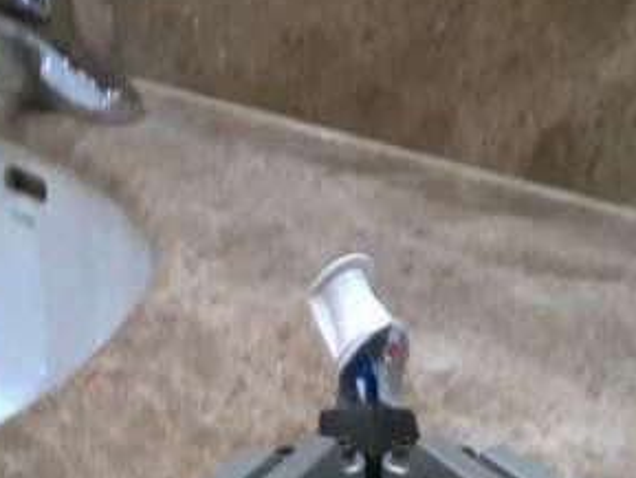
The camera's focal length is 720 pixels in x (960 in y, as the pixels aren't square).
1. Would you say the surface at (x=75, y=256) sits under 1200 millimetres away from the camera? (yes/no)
yes
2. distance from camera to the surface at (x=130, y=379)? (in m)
0.299 metres
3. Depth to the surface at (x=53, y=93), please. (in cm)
54.1 centimetres
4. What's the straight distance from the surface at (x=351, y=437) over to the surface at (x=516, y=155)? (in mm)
305 millimetres
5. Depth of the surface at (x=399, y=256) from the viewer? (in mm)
387 millimetres
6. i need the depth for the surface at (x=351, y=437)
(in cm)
19.3 centimetres
